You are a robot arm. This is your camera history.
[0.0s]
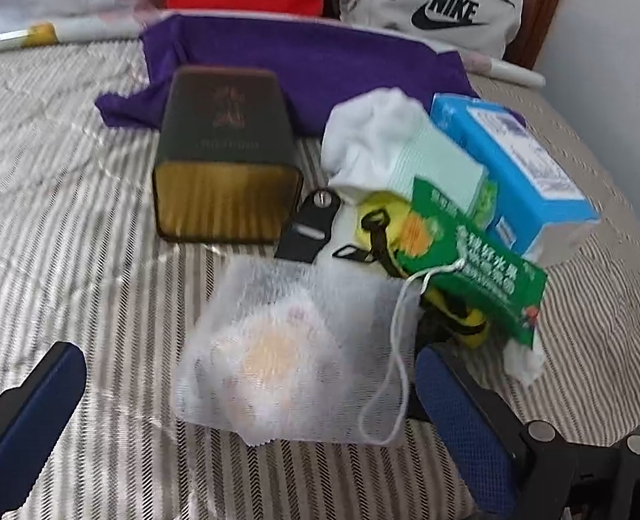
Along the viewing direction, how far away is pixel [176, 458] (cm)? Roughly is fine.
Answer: 16 cm
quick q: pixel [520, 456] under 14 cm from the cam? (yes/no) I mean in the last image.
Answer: Yes
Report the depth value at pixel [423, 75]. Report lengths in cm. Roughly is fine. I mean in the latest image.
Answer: 47 cm
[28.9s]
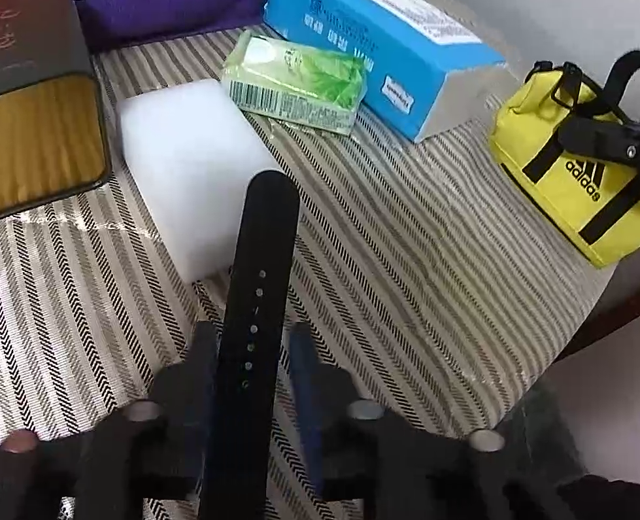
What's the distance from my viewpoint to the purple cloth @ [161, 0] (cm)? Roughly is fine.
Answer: 21 cm
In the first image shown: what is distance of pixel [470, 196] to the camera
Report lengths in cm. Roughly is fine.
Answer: 23 cm
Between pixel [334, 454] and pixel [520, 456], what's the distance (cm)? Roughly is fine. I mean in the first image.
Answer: 13 cm
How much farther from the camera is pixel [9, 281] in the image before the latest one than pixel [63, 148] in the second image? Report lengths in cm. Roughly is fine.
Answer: 5 cm
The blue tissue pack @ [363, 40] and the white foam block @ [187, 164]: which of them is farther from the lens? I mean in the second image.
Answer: The blue tissue pack
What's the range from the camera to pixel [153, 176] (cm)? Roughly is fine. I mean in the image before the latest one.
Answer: 19 cm
